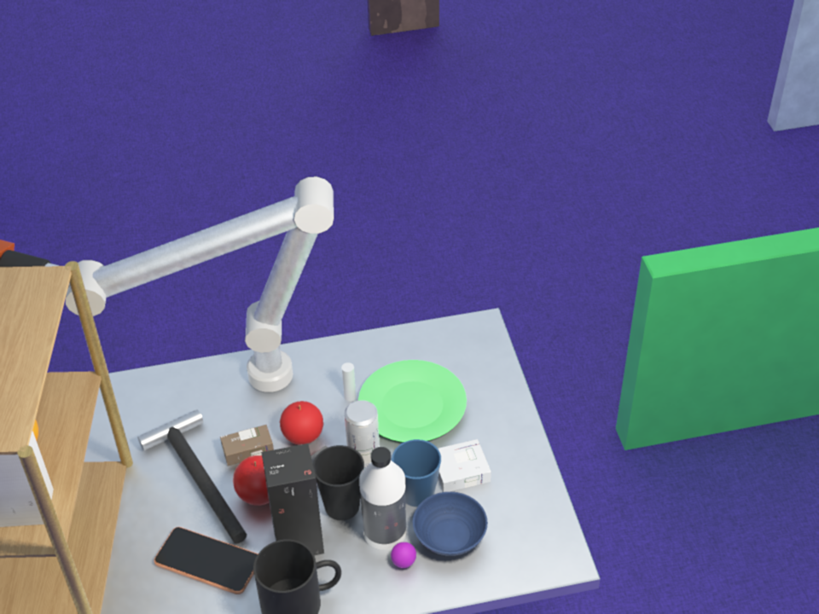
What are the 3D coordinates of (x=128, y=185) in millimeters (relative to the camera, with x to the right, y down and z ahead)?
(-901, -389, 4108)

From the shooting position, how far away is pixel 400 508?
1.958 m

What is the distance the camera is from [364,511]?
1966mm

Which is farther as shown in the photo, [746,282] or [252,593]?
[746,282]

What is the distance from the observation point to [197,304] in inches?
146.62

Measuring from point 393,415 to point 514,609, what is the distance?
3.237 ft

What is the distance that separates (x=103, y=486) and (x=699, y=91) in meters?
2.940

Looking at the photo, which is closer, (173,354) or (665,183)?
(173,354)

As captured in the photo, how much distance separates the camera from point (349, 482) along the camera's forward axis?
2.071 meters

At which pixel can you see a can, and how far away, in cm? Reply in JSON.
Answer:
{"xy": [362, 428], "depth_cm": 202.9}

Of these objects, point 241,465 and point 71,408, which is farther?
point 241,465

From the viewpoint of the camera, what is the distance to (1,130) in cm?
432.6

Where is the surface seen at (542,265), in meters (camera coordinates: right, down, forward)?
(0.394, -0.123, 3.813)

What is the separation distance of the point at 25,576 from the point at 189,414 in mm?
379

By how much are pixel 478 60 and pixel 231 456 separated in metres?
2.745

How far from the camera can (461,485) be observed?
2.088 metres

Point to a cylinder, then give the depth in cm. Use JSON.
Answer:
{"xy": [349, 381], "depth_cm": 219.5}

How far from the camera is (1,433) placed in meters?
1.606

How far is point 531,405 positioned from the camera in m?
2.217
